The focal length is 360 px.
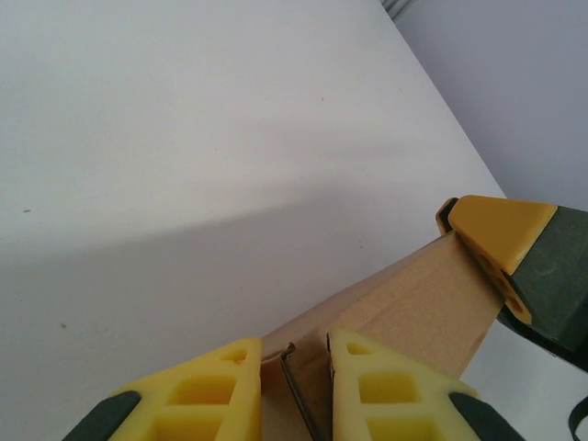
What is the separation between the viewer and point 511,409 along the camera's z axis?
30.8 cm

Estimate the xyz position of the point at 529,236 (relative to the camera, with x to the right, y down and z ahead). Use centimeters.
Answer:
(10.1, 0.7, 15.1)

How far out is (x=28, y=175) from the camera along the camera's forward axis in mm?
161

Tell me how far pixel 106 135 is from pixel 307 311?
15.1cm

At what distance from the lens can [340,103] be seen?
374 millimetres

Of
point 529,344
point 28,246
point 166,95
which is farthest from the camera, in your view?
point 529,344

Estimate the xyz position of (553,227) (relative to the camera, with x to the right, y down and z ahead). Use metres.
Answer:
(0.110, 0.003, 0.149)

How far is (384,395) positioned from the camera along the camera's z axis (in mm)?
73

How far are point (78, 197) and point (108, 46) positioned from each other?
0.367 feet

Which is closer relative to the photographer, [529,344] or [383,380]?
[383,380]

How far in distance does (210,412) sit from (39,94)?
19.3 cm

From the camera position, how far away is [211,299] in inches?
7.39

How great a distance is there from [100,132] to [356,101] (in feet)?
0.932

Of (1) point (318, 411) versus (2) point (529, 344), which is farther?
(2) point (529, 344)

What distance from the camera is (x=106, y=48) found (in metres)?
0.221

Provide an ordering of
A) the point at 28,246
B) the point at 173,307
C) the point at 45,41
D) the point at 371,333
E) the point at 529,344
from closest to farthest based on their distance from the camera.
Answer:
the point at 371,333 < the point at 28,246 < the point at 173,307 < the point at 45,41 < the point at 529,344

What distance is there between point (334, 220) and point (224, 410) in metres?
0.225

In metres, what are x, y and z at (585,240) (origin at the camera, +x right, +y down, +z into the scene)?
(0.120, 0.008, 0.146)

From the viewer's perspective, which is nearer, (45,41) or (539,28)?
(45,41)

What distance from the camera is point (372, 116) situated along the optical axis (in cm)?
40.6

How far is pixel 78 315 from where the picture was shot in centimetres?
14.8

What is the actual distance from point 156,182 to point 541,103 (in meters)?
0.630

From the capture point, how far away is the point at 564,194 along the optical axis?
22.52 inches
